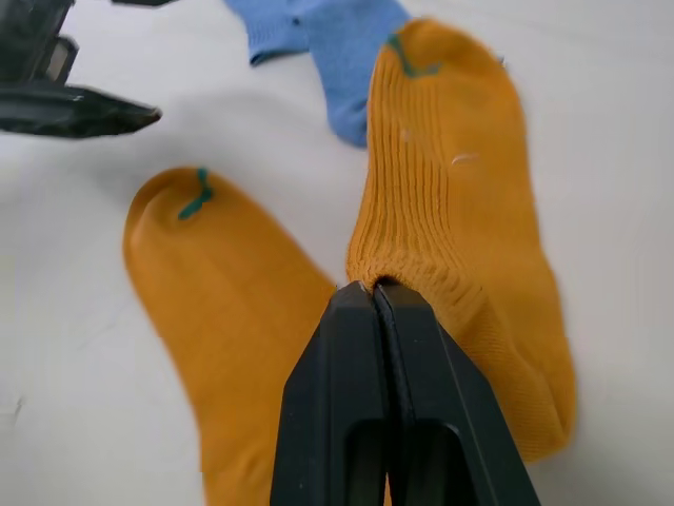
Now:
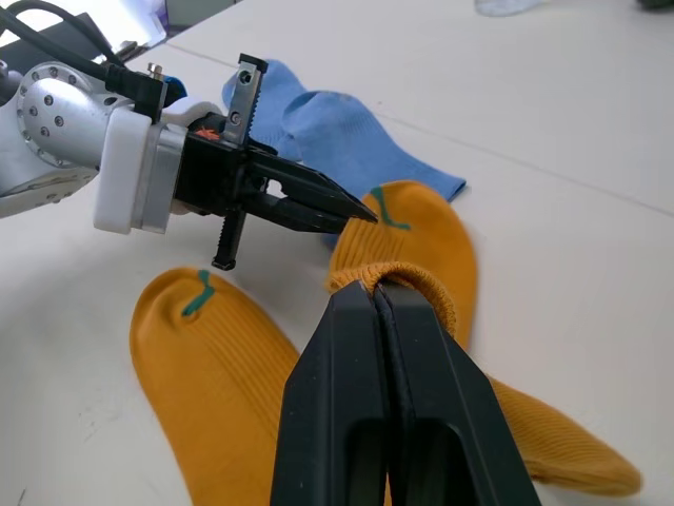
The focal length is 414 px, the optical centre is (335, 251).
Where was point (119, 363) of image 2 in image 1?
[113, 271]
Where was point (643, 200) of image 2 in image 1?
out of view
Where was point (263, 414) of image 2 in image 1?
[268, 320]
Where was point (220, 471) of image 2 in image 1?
[221, 379]
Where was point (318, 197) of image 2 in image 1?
moved
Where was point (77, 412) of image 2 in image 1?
[72, 321]
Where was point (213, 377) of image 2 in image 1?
[212, 282]
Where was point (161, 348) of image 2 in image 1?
[156, 253]
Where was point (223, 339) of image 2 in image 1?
[223, 242]
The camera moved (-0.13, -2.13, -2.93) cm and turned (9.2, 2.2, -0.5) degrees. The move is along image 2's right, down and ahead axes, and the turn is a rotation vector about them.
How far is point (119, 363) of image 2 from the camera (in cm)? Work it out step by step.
Match in image 1: (113, 271)
Lens distortion: small
Without the rotation = (113, 271) rotated by (-9.2, -2.2, 0.5) degrees = (87, 338)
Disparity in x = 87 − 119 = -32 px
Pixels from centre = 87 − 335 = -248 px
Depth = (focal length × move right − pixels from centre × move ahead) ÷ disparity = (414 × (-0.13) − (-248) × (-2.93)) ÷ (-32) = (-53.82 − 726.64) ÷ (-32) = -780.46 ÷ (-32) = 24.4 cm
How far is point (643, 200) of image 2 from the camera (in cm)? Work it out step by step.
Match in image 1: out of view, so can't triangulate
Depth by eye ≈ 24.1 cm
